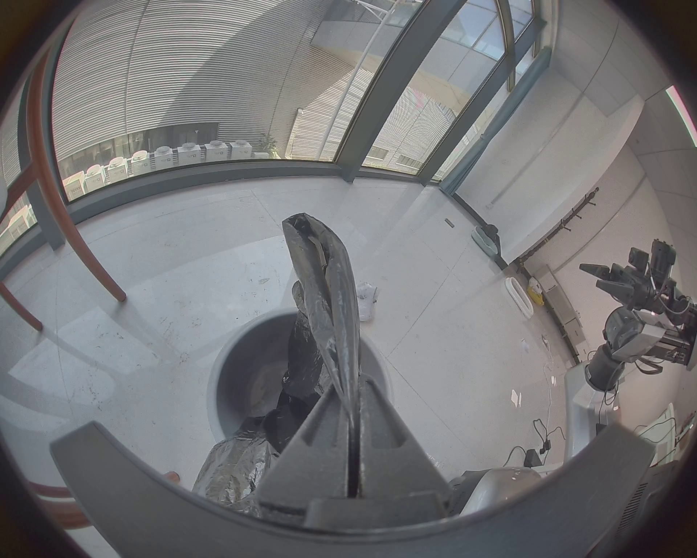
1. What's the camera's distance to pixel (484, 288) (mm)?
1171 mm
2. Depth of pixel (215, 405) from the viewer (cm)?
14.8 cm
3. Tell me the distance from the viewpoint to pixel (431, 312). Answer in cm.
75.6 cm
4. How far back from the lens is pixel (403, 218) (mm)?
1201 mm
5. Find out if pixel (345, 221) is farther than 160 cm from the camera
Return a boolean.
false
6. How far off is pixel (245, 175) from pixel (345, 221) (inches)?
20.3 in
